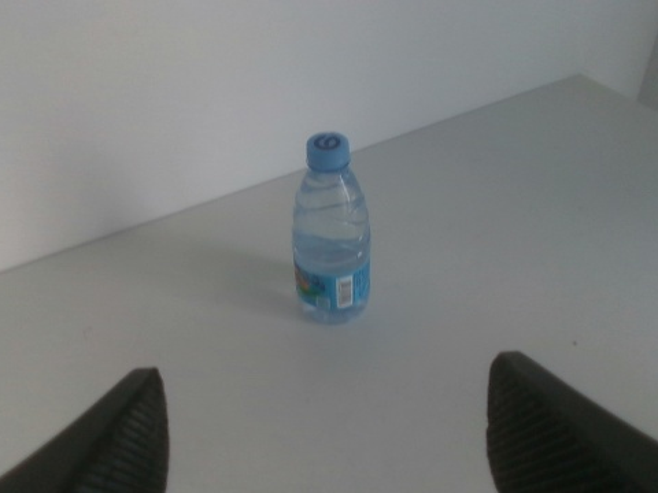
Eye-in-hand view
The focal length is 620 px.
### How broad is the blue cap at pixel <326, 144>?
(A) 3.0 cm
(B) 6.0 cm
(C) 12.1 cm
A

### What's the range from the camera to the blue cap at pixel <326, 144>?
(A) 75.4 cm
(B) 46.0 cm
B

